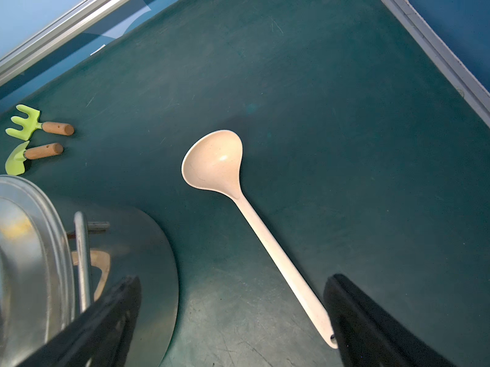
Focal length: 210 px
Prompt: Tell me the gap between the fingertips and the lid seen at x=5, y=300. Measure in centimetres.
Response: 17

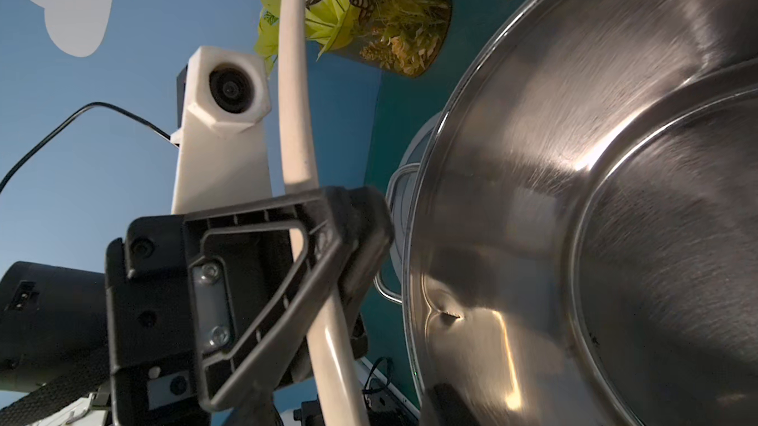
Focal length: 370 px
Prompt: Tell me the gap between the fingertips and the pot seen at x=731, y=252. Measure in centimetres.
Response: 28

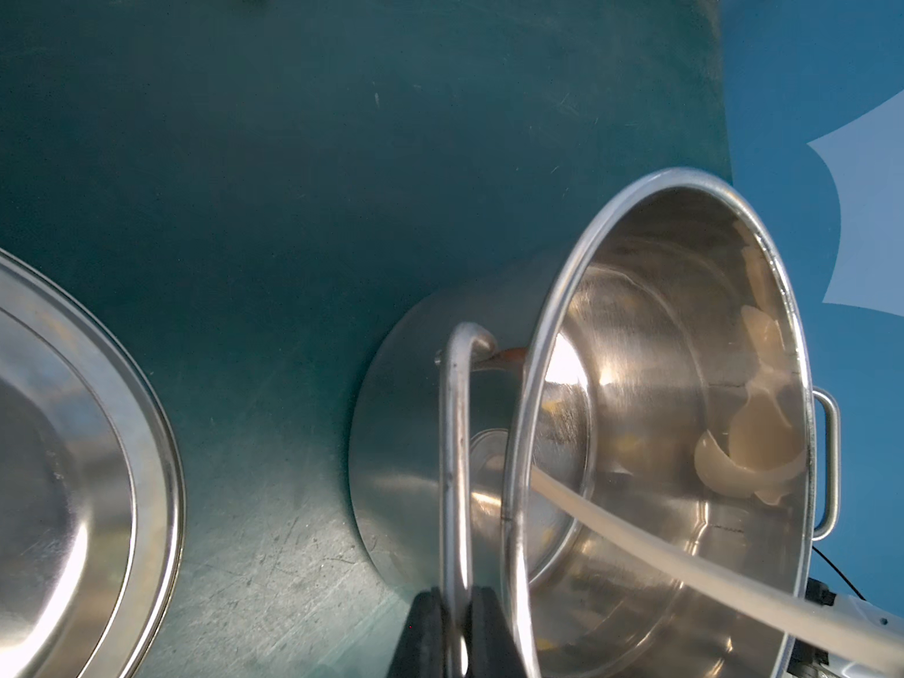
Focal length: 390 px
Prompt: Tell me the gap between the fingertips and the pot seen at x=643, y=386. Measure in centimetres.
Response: 27

